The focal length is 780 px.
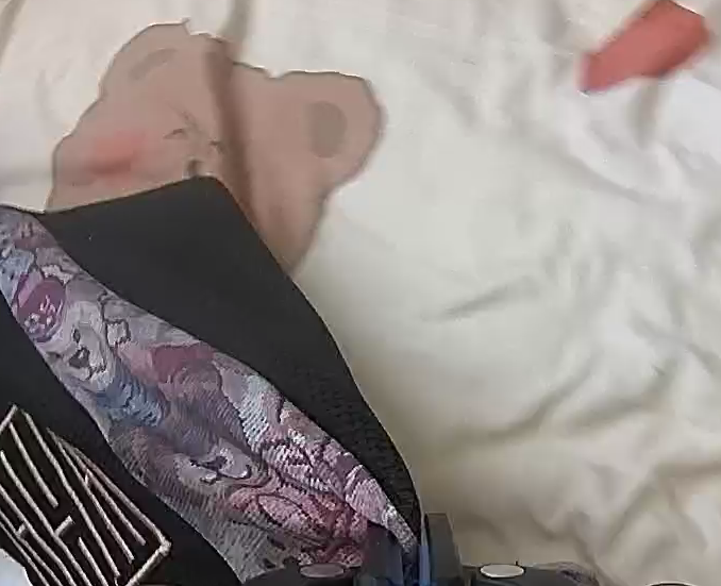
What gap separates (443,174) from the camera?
1.152 feet

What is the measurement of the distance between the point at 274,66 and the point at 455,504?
0.256 metres

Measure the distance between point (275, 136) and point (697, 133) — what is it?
0.654 ft

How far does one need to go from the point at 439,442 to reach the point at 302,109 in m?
0.191

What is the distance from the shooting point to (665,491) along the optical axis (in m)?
0.254

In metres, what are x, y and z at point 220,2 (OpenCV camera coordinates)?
(-0.086, -0.177, 0.458)

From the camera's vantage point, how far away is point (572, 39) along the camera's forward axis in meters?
0.374

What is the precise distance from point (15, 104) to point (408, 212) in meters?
0.286

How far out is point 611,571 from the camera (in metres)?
0.245

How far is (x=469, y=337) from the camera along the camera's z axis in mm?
307

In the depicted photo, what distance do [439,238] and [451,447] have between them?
0.093 metres

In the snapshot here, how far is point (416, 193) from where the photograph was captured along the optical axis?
1.147ft

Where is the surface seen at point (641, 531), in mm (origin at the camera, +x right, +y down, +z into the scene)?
(95, 80, 249)

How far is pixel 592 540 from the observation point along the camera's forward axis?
0.828 ft

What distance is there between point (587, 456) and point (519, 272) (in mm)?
82

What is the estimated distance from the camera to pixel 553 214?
0.325m

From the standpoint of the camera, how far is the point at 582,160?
336 millimetres

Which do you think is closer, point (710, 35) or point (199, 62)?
point (710, 35)

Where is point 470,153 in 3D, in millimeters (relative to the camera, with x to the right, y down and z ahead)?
(49, -63, 354)
